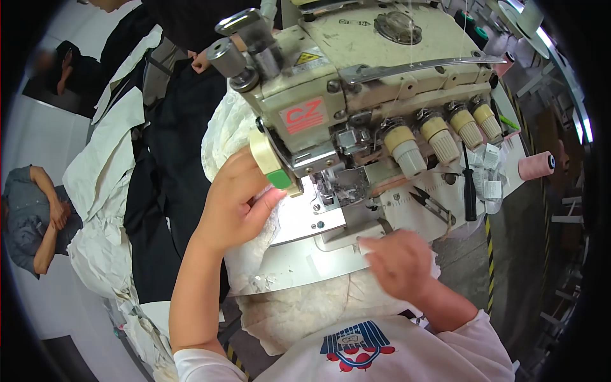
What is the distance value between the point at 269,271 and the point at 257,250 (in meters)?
0.109

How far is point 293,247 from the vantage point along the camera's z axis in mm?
312

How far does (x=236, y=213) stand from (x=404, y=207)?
247 mm

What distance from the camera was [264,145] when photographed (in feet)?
0.390

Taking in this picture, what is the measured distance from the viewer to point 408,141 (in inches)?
4.52

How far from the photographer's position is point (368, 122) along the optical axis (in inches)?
4.87

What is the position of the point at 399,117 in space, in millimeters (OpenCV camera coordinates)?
(71, -51, 119)

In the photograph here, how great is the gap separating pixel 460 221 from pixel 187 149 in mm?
525

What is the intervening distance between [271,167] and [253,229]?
0.092 metres

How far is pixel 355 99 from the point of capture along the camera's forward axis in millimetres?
103

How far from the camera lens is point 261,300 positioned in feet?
1.300

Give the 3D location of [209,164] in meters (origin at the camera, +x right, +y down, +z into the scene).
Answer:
(-0.125, -0.035, 0.245)

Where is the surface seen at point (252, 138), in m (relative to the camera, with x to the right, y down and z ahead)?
(-0.031, -0.033, 0.120)

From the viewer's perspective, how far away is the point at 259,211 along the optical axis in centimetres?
19.7

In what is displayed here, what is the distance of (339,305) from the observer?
331 millimetres

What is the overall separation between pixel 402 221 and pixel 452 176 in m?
0.127

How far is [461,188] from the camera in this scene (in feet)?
0.835
